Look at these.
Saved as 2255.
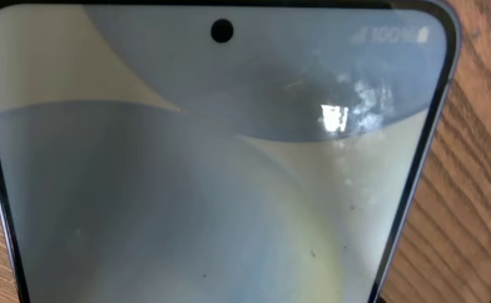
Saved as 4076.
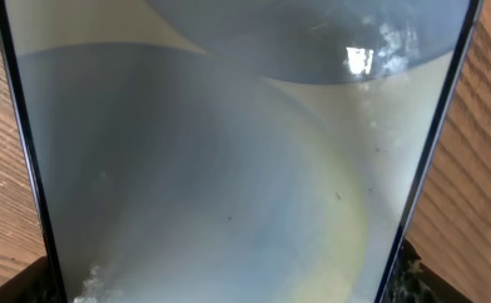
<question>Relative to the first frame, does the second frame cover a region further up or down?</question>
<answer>Down</answer>
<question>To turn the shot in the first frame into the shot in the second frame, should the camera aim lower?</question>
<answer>Yes</answer>
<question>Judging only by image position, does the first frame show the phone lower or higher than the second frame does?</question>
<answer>Lower</answer>
